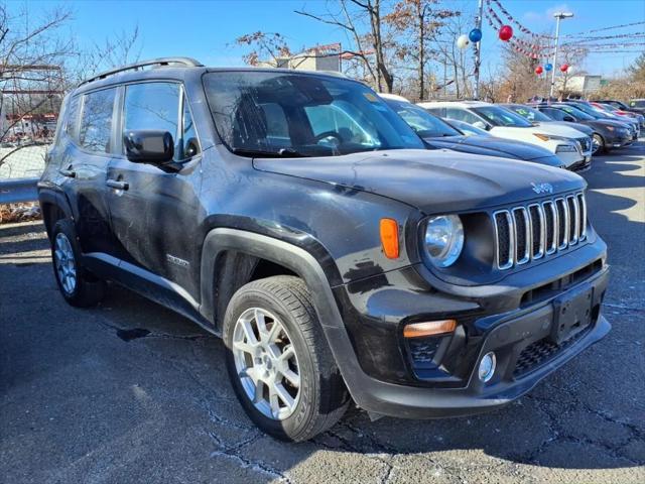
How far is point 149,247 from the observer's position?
11.3 feet

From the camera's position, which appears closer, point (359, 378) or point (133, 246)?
point (359, 378)

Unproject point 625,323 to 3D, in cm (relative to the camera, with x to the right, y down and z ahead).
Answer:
(234, 63, 410)

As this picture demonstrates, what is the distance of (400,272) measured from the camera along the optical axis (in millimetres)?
2139

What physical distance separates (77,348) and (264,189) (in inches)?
88.5

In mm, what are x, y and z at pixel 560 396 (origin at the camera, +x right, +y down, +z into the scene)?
(1398, 907, 3109)

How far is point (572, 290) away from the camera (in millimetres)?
2541

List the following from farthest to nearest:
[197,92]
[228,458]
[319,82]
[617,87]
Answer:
[617,87]
[319,82]
[197,92]
[228,458]

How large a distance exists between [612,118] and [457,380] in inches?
830

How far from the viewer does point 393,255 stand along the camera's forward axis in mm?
2152

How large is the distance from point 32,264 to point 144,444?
438 cm

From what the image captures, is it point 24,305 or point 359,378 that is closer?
point 359,378

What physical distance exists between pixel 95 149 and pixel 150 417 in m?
2.23

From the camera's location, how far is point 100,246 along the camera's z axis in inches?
160

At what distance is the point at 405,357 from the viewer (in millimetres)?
2168

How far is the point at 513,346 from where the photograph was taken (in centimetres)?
226

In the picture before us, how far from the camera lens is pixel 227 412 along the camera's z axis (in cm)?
302

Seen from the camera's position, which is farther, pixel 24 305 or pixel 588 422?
pixel 24 305

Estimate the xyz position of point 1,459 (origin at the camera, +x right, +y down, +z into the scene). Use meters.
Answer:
(-1.60, 1.08, 2.64)

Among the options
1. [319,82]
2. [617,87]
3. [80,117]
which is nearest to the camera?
[319,82]

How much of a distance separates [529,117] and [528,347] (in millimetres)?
12971

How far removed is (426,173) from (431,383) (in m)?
0.98

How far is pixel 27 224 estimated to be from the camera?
8055 millimetres
